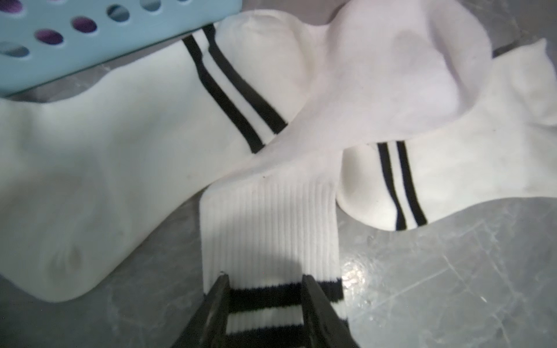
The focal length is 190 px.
what sideways move puts the gripper in line with the blue basket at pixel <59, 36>? Answer in centimetres. A rough figure will do. left: 10
What left-right shift would put the TCP in line with the white sock at pixel <488, 157>? Answer in centimetres. A rough figure will do. right: 13
How far past the fingertips, in the pointing direction, is the white sock at pixel <488, 157>? Answer in centimetres. A rough figure will do. 4
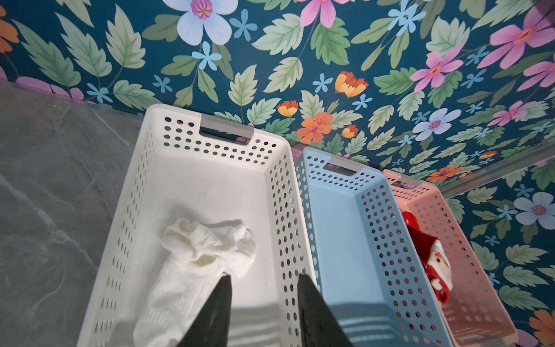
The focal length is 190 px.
what sideways move puts the gripper in line with the white basket at pixel <203, 178>? Answer in centimetres. A rough figure will do. left: 10
What left-right shift would put the TCP in line with the blue basket at pixel <374, 287>? Answer in centimetres. A rough figure will do. right: 20
How far past the fingertips, in the pointing direction, is the blue basket at pixel <374, 287>? Answer in centimetres. A rough figure will do. 17
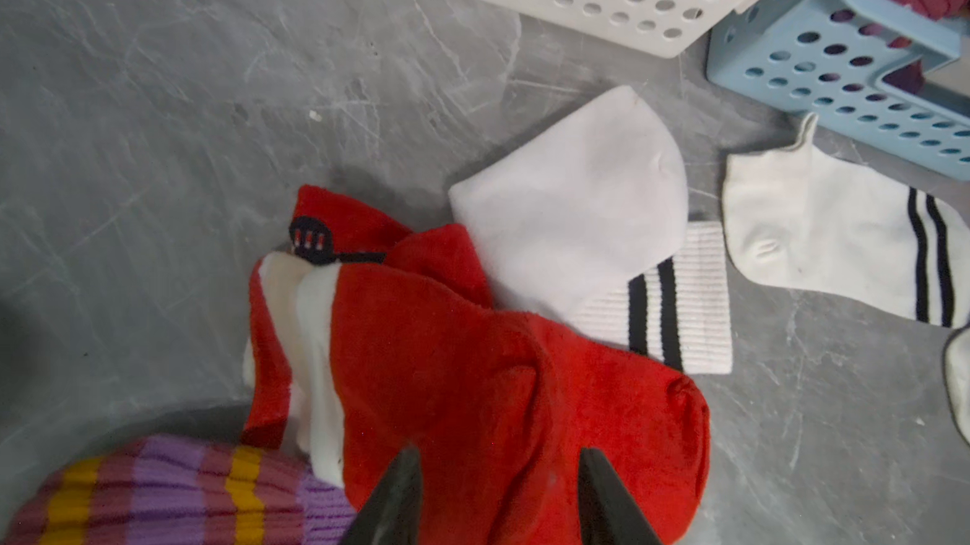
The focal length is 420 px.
what sideways move puts the gripper in line with the blue basket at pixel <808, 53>? Answer in centimetres. A rough figure will do. right: 14
What left-right shift would put the TCP in line with the white sock at pixel <824, 226>? Answer in centimetres. A rough figure will do. right: 19
How far past the fingertips, in the pointing direction, is the white sock at pixel <824, 226>? Answer in centimetres. A rough figure will do. 16
